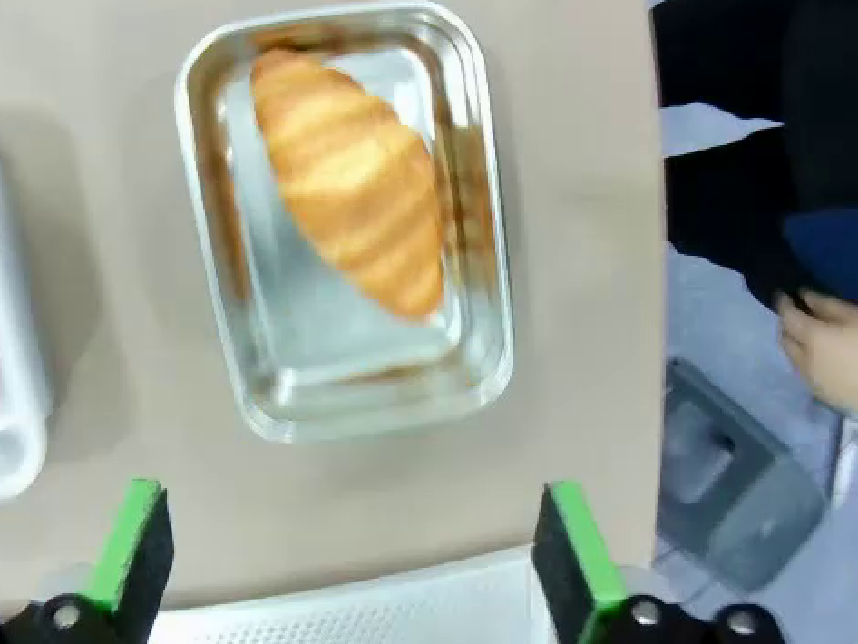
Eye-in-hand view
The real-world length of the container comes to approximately 7in.
